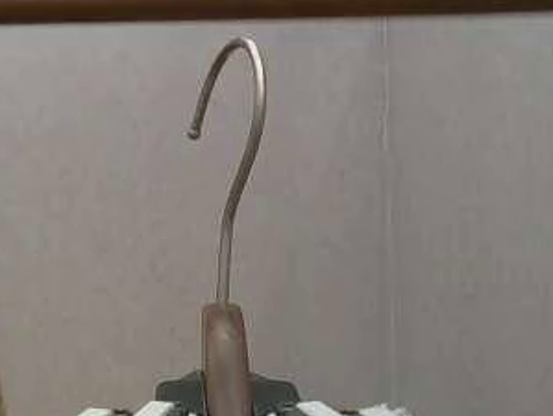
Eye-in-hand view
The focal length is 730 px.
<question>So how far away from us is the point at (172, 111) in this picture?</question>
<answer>1.30m</answer>
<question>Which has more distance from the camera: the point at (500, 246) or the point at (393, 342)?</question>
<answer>The point at (393, 342)</answer>
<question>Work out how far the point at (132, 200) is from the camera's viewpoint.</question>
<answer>1.25m</answer>
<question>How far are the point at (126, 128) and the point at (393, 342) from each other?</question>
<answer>0.65m</answer>
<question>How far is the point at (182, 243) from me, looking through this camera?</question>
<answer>1.28m</answer>
